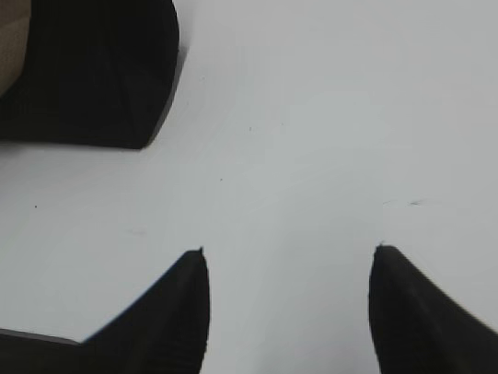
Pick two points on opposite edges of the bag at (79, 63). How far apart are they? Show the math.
Physical size ~ 12.6 cm
Opposite edges: (24, 60), (175, 70)
Size in pixels = sqrt((175 - 24)**2 + (70 - 60)**2) = 151 px
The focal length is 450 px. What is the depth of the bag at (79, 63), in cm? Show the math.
Distance from the camera = focal length * physical size / size in pixels = 450 * 12.6 / 151 = 37.5 cm
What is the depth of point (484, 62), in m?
0.49
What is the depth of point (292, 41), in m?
0.49
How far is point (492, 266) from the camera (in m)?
0.36
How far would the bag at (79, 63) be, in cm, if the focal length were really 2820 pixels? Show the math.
Distance from the camera = focal length * physical size / size in pixels = 2820 * 12.6 / 151 = 235.3 cm
